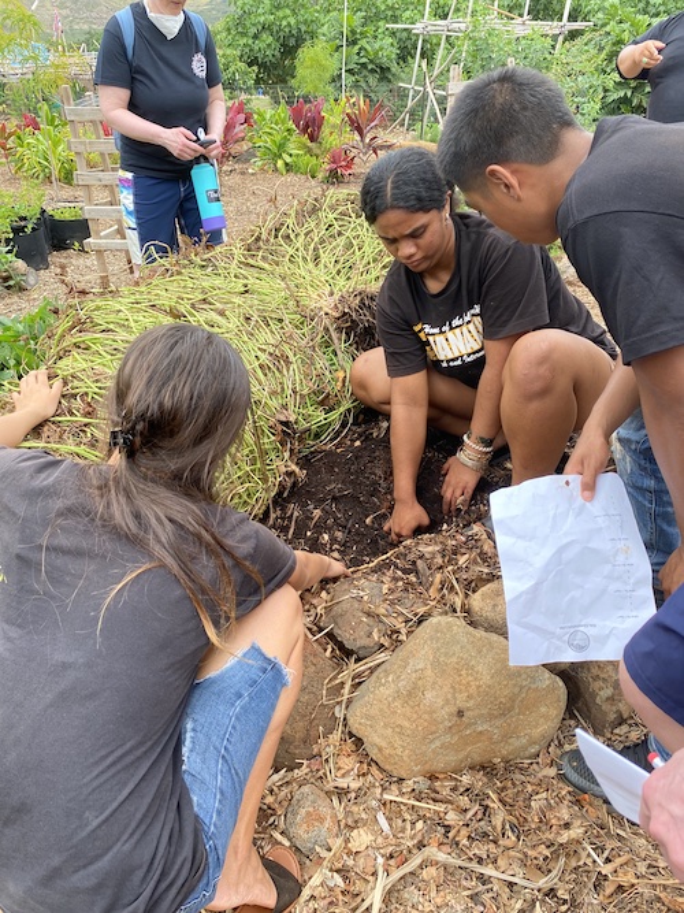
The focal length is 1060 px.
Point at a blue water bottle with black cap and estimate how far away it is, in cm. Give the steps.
Position in the image: (208, 193)
Endpoints: (197, 132), (215, 230)
Apparent span = sqrt((215 - 197)^2 + (230 - 132)^2) = 100 px
Actual span ≈ 28.2 cm
Depth = focal length * actual span / apparent span = 1060 * 28.2 / 100 = 298.9 cm
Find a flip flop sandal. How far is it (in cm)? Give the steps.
Position in the image: (587, 778)
Endpoints: (562, 778), (647, 753)
Apparent span = sqrt((647 - 562)^2 + (778 - 753)^2) = 89 px
Actual span ≈ 15.4 cm
Depth = focal length * actual span / apparent span = 1060 * 15.4 / 89 = 183.4 cm
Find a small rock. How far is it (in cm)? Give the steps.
Position in the image: (356, 615)
Endpoints: (354, 578), (360, 659)
Apparent span = sqrt((360 - 354)^2 + (659 - 578)^2) = 81 px
Actual span ≈ 15.4 cm
Depth = focal length * actual span / apparent span = 1060 * 15.4 / 81 = 201.5 cm
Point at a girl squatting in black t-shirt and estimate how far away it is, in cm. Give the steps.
Position in the image: (468, 341)
Endpoints: (416, 147), (515, 483)
Apparent span = sqrt((515 - 416)^2 + (483 - 147)^2) = 350 px
Actual span ≈ 71.0 cm
Depth = focal length * actual span / apparent span = 1060 * 71.0 / 350 = 215.0 cm
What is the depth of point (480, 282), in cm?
214.6
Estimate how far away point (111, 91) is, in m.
2.816
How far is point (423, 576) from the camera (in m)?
2.064
